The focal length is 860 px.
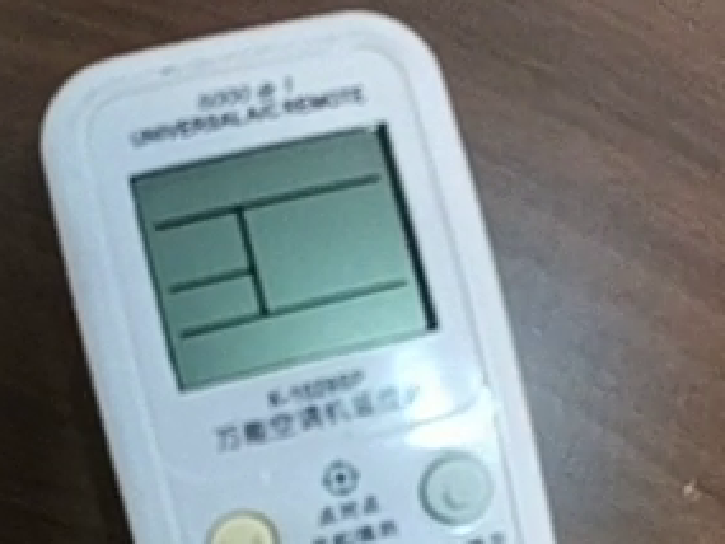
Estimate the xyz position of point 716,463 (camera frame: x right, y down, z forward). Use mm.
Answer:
(57, 29, 128)

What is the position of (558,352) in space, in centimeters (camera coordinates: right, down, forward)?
(2.9, 1.1, 12.5)

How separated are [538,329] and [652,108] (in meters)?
0.042

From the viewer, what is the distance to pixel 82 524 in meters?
0.109

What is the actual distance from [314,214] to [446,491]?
35 millimetres

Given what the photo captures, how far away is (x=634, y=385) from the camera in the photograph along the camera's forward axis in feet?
0.415

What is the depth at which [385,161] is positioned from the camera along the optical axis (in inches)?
3.98

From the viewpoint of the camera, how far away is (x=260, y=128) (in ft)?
0.323

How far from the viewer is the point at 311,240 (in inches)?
3.85

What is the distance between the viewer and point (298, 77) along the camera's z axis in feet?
0.329

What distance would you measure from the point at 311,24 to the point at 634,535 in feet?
0.286

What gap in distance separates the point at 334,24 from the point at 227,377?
0.147 ft

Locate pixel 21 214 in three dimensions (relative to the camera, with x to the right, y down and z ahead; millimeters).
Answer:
(-47, -9, 114)

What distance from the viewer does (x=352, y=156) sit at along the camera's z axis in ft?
0.329

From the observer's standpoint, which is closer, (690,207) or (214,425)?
(214,425)

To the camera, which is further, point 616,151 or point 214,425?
point 616,151

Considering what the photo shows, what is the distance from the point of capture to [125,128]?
3.74 inches

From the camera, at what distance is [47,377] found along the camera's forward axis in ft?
0.364

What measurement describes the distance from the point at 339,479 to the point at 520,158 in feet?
0.193

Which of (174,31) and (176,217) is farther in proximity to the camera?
(174,31)

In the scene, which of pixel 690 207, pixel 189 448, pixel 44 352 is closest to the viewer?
pixel 189 448

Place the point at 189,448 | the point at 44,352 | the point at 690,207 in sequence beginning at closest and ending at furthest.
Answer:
1. the point at 189,448
2. the point at 44,352
3. the point at 690,207
